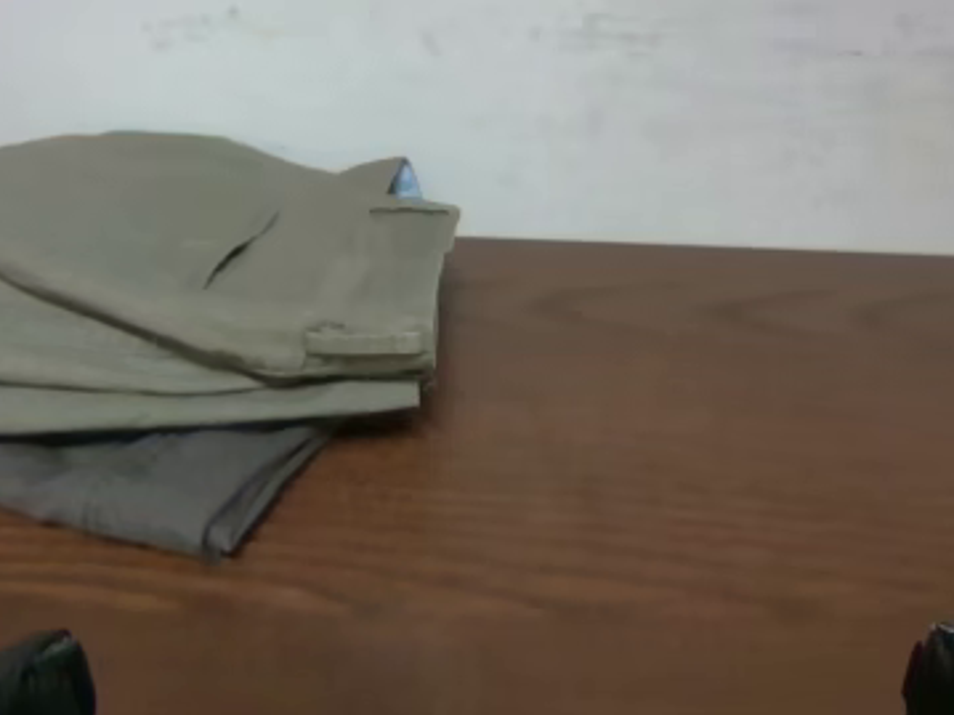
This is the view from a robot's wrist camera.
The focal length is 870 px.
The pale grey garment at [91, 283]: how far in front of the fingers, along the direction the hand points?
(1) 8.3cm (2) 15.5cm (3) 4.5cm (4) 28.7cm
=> (4) 28.7cm
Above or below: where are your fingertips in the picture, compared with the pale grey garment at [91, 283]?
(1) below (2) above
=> (1) below
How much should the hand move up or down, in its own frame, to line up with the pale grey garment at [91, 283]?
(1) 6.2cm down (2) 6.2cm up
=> (1) 6.2cm down
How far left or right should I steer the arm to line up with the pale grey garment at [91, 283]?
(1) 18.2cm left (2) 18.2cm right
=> (1) 18.2cm left
